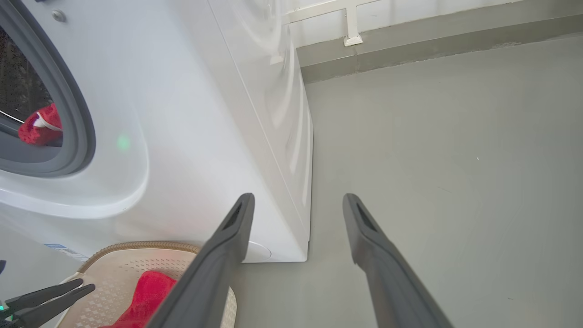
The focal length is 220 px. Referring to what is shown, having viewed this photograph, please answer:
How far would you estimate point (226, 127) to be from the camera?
0.651 ft

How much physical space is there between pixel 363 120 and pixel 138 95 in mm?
646

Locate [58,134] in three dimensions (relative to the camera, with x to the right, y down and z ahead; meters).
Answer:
(-0.370, -0.079, 0.339)

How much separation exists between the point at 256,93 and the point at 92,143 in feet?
0.672

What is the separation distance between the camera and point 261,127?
25.7 cm

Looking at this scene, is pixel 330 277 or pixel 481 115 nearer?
pixel 330 277

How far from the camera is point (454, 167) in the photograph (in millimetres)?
500

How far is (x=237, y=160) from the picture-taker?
22.9 centimetres

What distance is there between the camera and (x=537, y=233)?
0.364m

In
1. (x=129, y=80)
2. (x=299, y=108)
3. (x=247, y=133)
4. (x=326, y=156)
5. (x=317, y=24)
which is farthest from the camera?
(x=317, y=24)

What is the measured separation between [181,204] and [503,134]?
2.339 feet

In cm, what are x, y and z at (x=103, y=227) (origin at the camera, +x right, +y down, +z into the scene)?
(-32.5, 7.4, 37.8)

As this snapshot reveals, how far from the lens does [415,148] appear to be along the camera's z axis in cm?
57.2

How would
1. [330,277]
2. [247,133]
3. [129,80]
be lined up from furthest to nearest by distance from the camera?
[330,277]
[247,133]
[129,80]

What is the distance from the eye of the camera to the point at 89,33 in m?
0.161

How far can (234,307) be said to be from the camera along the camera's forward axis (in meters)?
0.406

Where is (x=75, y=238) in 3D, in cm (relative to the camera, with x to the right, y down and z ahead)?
(-43.3, 10.8, 43.3)

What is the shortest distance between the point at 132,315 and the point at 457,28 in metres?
1.304

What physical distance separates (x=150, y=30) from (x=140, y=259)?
1.434 feet

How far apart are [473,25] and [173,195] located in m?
1.146

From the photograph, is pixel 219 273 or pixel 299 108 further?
pixel 299 108

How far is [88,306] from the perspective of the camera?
0.401 metres

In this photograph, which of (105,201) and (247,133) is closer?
(247,133)
